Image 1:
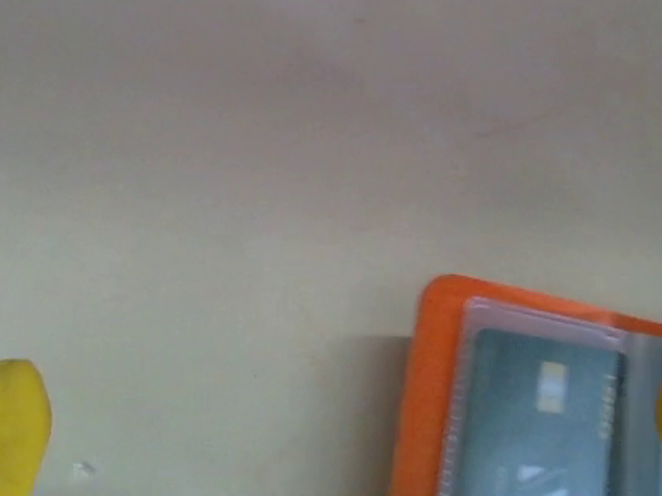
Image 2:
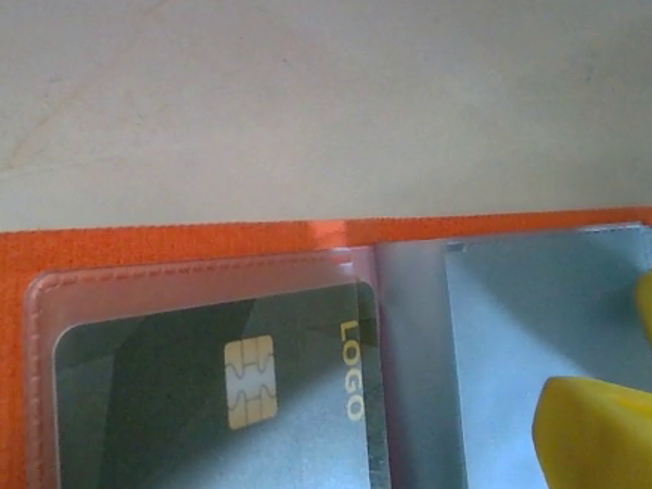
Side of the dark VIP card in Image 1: right.
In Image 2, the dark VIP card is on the left.
